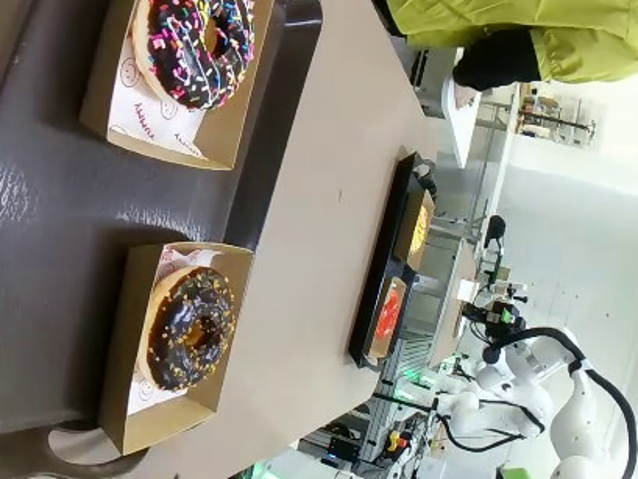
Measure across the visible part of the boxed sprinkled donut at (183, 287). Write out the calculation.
True span ≈ 14.6 cm
Edge pixels: (153, 444), (193, 244)
Apparent span = √((193 − 153)² + (444 − 244)²) = 204 px
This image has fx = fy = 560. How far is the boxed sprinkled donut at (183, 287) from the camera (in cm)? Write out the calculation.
Depth = focal length × true span ÷ apparent span = 560 × 14.6 ÷ 204 = 40.1 cm
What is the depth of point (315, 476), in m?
1.128
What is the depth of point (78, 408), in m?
0.344
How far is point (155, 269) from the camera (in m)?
0.326
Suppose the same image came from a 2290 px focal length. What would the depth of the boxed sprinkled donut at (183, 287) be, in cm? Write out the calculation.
Depth = focal length × true span ÷ apparent span = 2290 × 14.6 ÷ 204 = 163.9 cm
